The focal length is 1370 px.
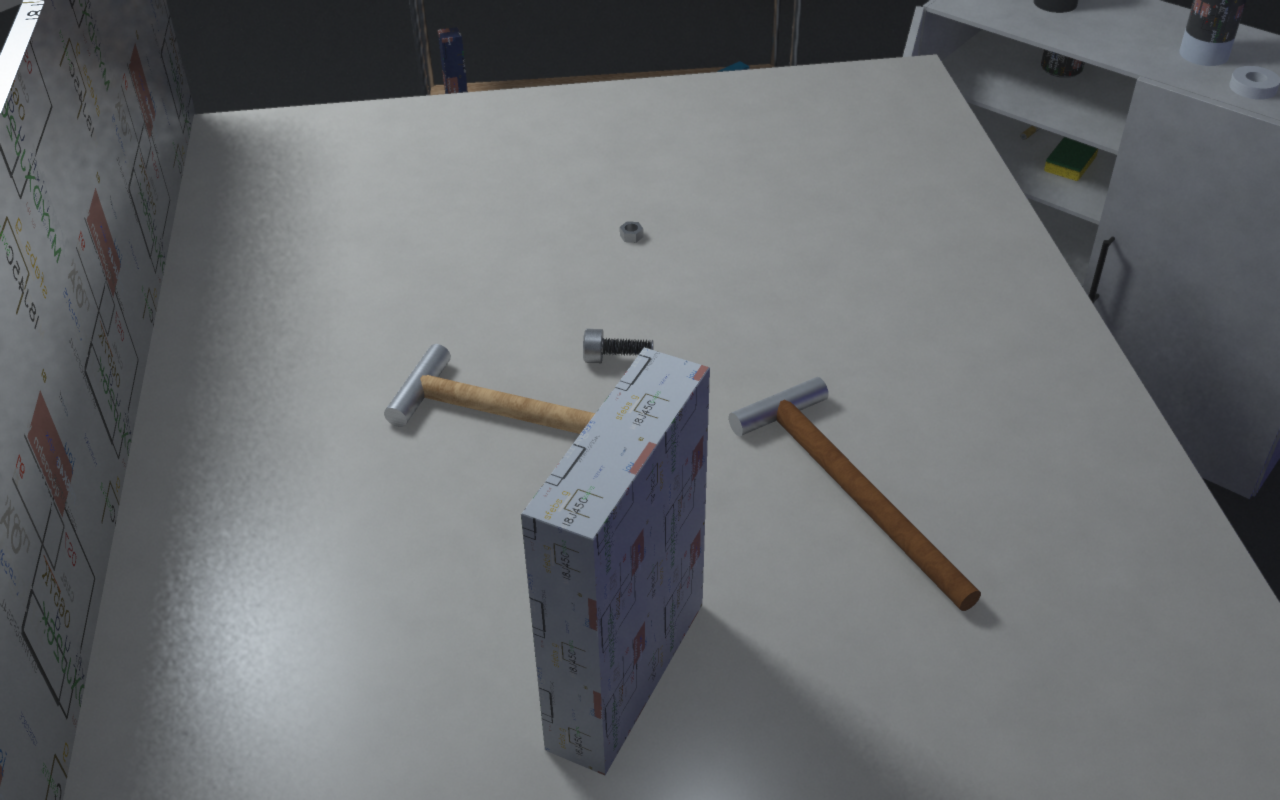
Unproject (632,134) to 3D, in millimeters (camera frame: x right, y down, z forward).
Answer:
(-10, -365, 1878)

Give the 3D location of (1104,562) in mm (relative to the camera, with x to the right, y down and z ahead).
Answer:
(442, 155, 1301)

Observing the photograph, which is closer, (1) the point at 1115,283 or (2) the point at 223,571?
(2) the point at 223,571

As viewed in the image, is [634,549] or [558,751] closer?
[634,549]

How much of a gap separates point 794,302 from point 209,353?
0.67 metres

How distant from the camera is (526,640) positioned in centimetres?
124.0

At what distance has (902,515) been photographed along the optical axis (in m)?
1.32

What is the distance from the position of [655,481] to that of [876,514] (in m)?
0.37

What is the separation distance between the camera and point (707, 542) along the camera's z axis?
1.32 metres

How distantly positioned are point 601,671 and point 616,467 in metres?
0.17

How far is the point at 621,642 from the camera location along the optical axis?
3.501 ft

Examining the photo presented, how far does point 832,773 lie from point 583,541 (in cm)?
34.8

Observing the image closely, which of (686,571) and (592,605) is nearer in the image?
(592,605)

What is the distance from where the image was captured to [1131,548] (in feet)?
4.31

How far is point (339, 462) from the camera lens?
141.2 cm

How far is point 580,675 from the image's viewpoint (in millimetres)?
1054

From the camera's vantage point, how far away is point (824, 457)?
138.0 centimetres
